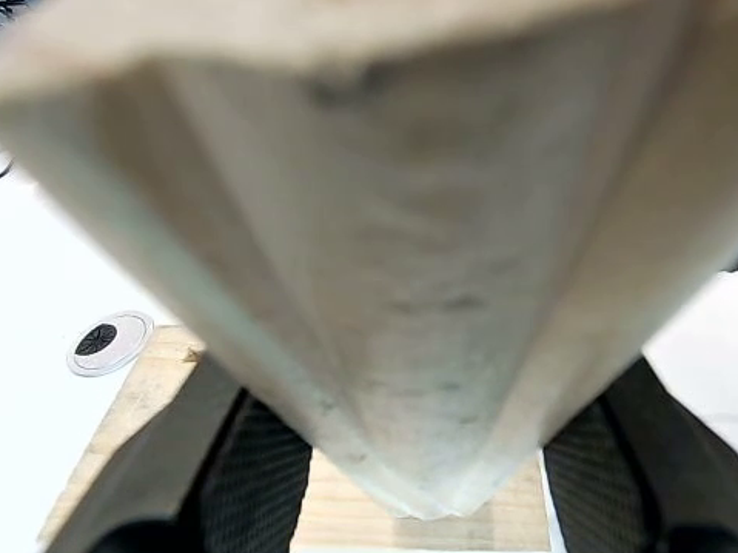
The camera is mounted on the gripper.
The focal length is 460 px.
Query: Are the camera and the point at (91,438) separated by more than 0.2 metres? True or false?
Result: True.
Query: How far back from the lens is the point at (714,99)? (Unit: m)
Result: Depth: 0.033 metres.
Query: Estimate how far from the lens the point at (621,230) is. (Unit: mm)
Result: Roughly 39 millimetres.
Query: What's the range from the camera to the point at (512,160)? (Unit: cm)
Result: Roughly 3.5 centimetres.
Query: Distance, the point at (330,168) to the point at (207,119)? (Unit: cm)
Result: That's roughly 1.0 centimetres.
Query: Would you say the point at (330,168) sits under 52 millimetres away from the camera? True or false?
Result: True.
